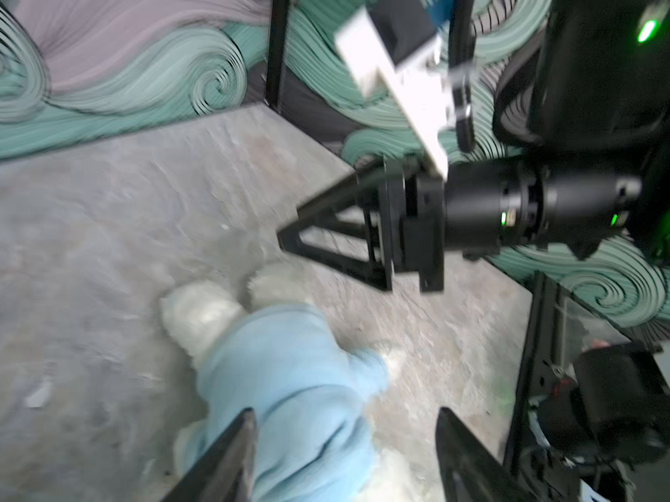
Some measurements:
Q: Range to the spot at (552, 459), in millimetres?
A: Roughly 307 mm
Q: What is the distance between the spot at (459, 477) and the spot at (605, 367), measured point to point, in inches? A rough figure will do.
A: Roughly 12 in
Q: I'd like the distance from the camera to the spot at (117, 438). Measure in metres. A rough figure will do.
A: Roughly 0.24 m
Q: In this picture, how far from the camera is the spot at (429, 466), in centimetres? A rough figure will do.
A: Roughly 29 cm
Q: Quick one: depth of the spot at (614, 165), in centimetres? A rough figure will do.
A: Roughly 14 cm
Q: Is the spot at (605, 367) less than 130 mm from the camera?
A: No
